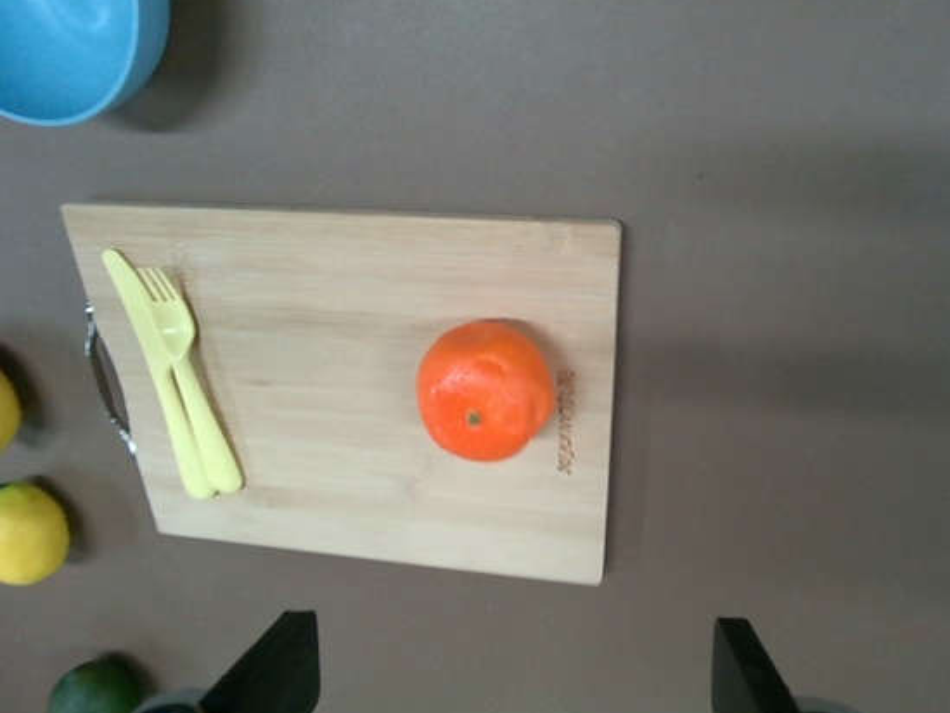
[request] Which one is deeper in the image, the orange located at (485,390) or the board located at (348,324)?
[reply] the board
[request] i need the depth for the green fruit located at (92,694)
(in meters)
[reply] ~0.556 m
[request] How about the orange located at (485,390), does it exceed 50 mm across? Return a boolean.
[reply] true
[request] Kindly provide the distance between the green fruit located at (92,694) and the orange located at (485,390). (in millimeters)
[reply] ~482 mm
